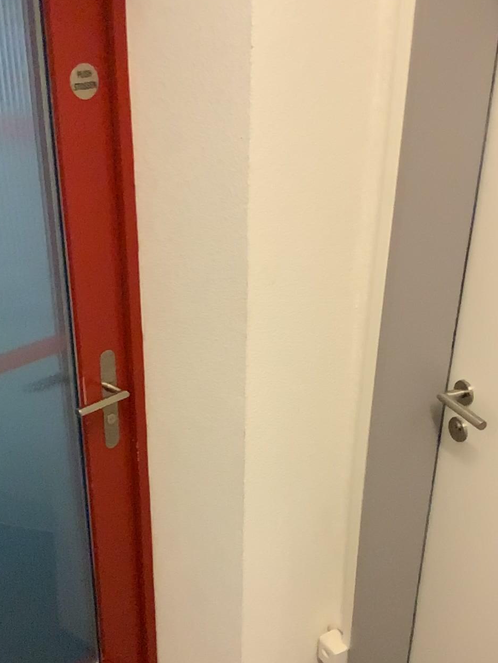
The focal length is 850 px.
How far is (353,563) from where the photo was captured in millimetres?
1904

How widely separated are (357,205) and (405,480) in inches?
23.8

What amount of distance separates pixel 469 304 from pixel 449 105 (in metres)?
0.39

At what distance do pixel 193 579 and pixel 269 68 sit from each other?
111cm

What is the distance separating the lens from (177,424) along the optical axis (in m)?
1.74

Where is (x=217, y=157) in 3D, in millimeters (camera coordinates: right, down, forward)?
(-53, -290, 1430)

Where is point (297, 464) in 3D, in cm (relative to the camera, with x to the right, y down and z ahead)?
(10, 28, 176)

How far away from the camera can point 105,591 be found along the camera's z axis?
6.46ft

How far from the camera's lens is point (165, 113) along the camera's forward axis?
4.90 feet

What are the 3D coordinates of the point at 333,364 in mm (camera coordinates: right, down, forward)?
(173, 68, 1737)

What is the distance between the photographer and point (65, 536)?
1.84 meters

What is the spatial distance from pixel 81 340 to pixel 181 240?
0.32 metres

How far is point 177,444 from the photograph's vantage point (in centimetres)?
176

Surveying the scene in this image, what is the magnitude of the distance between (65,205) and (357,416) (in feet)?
2.45

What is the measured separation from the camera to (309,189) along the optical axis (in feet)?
4.98

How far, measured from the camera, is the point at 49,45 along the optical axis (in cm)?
145

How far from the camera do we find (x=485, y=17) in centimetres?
145

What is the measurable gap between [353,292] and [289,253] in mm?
232
